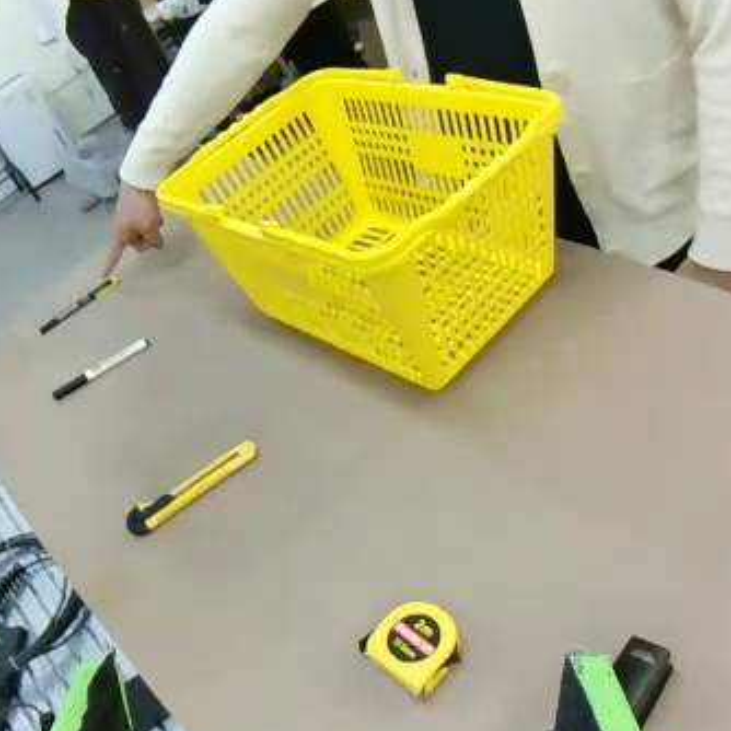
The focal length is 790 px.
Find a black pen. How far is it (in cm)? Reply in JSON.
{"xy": [110, 281], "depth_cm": 108.7}
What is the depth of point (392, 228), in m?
0.906
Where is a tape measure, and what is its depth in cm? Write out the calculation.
Position in the image: (412, 646)
Edge pixels: (389, 675), (443, 611)
Span in the image = sqrt((443 - 389)^2 + (675 - 611)^2) = 84 px
True span ≈ 5.8 cm
Depth = focal length * true span / span in the image = 790 * 5.8 / 84 = 54.5 cm
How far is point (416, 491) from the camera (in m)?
0.649
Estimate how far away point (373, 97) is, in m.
0.791
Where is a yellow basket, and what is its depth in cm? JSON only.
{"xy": [373, 204], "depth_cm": 91.3}
